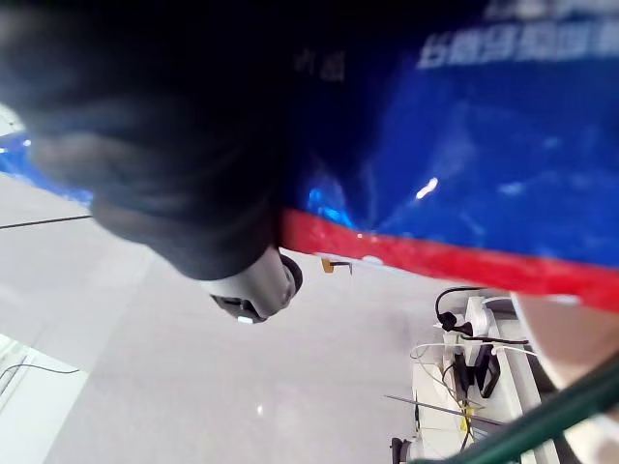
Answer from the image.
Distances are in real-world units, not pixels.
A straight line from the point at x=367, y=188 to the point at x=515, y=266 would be 0.04 metres long.
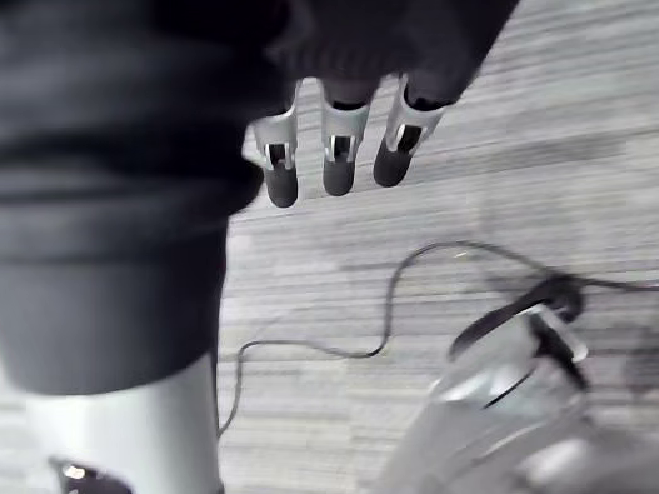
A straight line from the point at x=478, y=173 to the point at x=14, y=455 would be 1.05 metres long.
